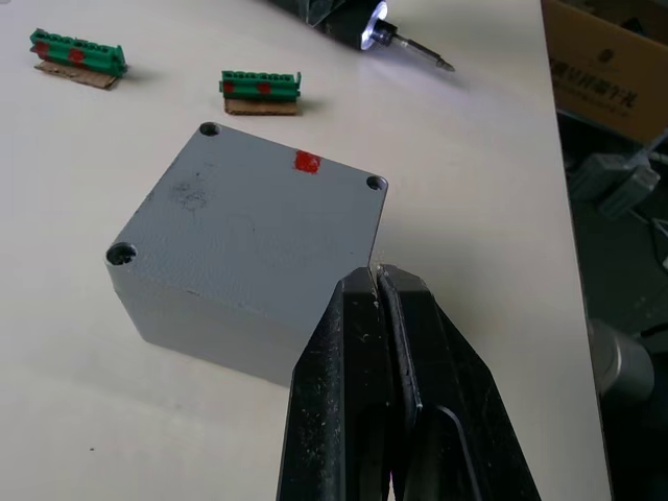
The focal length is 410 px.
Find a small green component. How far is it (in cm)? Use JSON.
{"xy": [237, 84], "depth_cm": 24.2}
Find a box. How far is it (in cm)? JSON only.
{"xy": [606, 96], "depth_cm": 130.4}
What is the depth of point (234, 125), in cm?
24.3
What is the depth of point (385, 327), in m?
0.073
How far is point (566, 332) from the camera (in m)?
0.210
